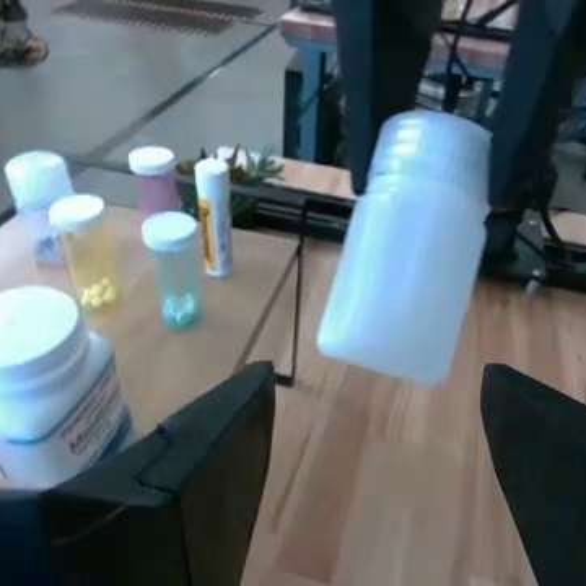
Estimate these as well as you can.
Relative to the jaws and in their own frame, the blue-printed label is 0.10 metres to the left, 0.06 metres down and 0.07 metres forward.
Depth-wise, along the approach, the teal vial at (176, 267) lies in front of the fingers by 0.16 metres.
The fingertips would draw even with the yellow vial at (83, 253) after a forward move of 0.18 metres.
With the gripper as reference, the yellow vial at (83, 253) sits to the left.
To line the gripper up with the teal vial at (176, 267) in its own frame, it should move 0.09 metres to the left and 0.02 metres down.
